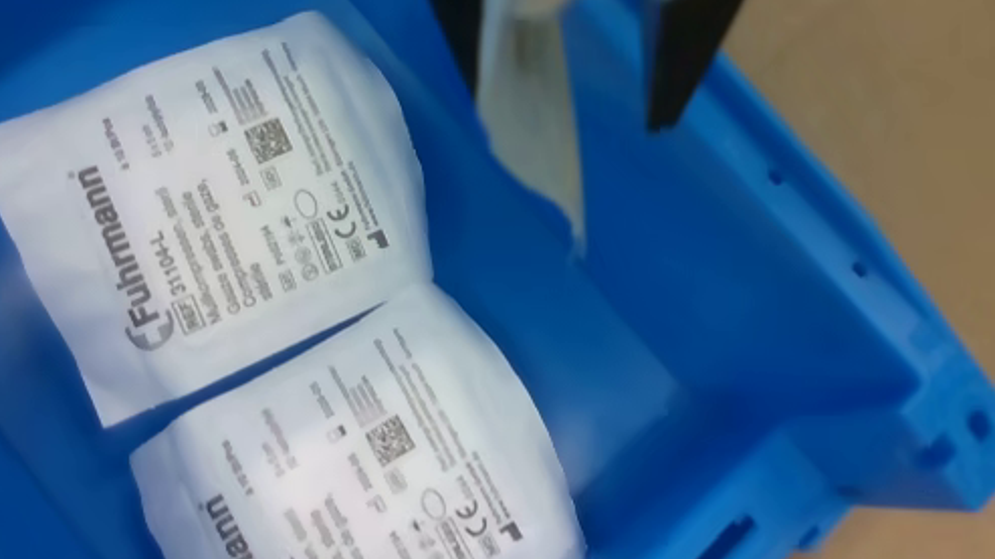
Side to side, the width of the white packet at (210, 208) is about 84 millimeters.
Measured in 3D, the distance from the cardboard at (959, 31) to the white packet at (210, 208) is 222 millimeters.
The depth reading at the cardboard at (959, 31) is 367 millimeters.
